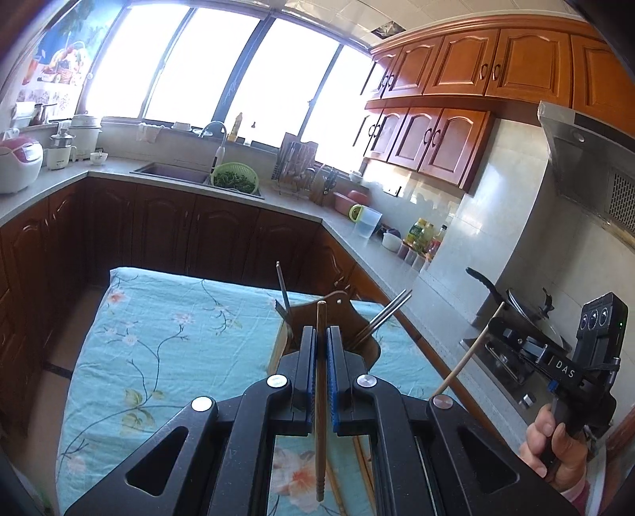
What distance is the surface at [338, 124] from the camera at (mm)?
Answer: 1719
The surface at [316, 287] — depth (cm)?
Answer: 141.9
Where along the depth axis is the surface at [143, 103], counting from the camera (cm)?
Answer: 110.8
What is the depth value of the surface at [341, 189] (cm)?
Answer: 193.4
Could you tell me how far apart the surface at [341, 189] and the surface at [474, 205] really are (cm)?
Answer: 119.2
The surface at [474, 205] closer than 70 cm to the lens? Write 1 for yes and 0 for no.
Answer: 0
